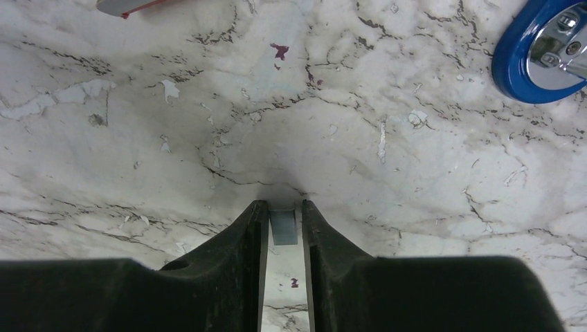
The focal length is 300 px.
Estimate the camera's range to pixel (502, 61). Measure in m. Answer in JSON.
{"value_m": 0.106}
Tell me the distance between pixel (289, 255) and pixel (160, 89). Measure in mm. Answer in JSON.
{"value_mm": 109}
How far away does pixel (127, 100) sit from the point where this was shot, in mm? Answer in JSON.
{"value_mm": 122}
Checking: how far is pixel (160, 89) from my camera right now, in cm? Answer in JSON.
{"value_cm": 12.0}
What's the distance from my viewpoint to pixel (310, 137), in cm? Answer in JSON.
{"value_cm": 13.0}
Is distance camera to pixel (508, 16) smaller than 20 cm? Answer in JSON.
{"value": true}
